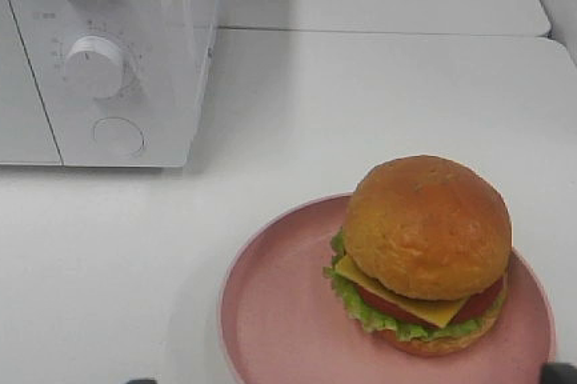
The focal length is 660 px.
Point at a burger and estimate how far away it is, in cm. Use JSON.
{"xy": [424, 247], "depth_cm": 35.0}
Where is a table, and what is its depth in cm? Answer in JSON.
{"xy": [49, 280], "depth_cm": 43.8}
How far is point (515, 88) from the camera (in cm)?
62.1
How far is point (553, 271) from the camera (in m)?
0.47
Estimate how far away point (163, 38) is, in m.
0.43
